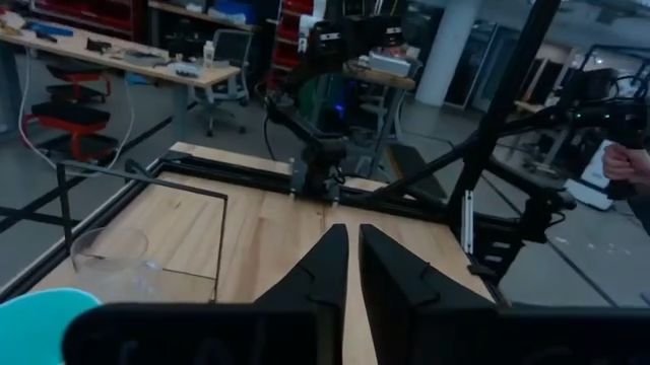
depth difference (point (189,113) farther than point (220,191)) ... 107.1 in
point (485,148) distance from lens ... 29.6 in
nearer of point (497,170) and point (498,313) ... point (498,313)
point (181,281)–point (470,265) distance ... 22.8 in
